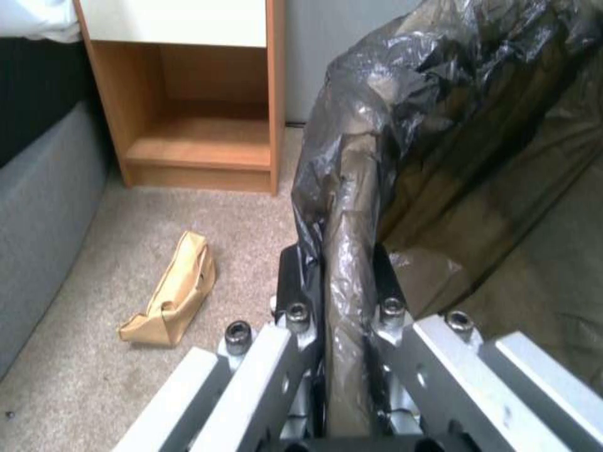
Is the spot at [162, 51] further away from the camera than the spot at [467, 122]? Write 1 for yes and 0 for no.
1
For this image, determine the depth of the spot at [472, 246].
The distance from the camera to the spot at [472, 246] is 0.21 m.
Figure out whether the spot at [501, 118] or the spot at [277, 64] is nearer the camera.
When the spot at [277, 64] and the spot at [501, 118] are compared by distance to the camera, the closer is the spot at [501, 118].
